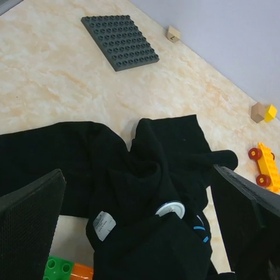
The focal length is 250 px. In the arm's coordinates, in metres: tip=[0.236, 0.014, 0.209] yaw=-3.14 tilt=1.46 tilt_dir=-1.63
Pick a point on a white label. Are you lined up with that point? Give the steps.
White label: at (104, 224)
Spot straight below the gripper: (54, 236)
Gap right in the picture ~ 0.052 m
Gap up in the picture ~ 0.016 m
Picture right, in the arm's axes = (cos(yaw), sin(yaw)) = (cos(-3.14), sin(-3.14)) = (-1.000, -0.002)
Picture up, in the arm's axes = (-sin(yaw), cos(yaw)) = (0.002, -1.000)
Move = gap right * picture right + gap up * picture up = 0.052 * (-1.000, -0.002) + 0.016 * (0.002, -1.000) = (-0.052, -0.016) m
Goal = tip + move = (0.236, 0.014) + (-0.052, -0.016) = (0.184, -0.002) m
Distance to move = sqrt((-0.052)**2 + (-0.016)**2) = 0.054 m
Lined up (within 0.02 m)? 0.054 >= 0.02, so no
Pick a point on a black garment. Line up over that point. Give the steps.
Black garment: at (63, 158)
Spot straight below the gripper: (54, 236)
Gap right in the picture ~ -0.007 m (as if seen from straight overhead; perspective puts the point's pixel right of the landing spot)
Gap up in the picture ~ 0.100 m
Picture right, in the arm's axes = (cos(yaw), sin(yaw)) = (cos(-3.14), sin(-3.14)) = (-1.000, -0.002)
Picture up, in the arm's axes = (-sin(yaw), cos(yaw)) = (0.002, -1.000)
Move = gap right * picture right + gap up * picture up = -0.007 * (-1.000, -0.002) + 0.100 * (0.002, -1.000) = (0.007, -0.100) m
Goal = tip + move = (0.236, 0.014) + (0.007, -0.100) = (0.243, -0.086) m
Distance to move = sqrt(0.007**2 + (-0.100)**2) = 0.100 m
Lined up before the move (within 0.02 m)? 0.100 >= 0.02, so no
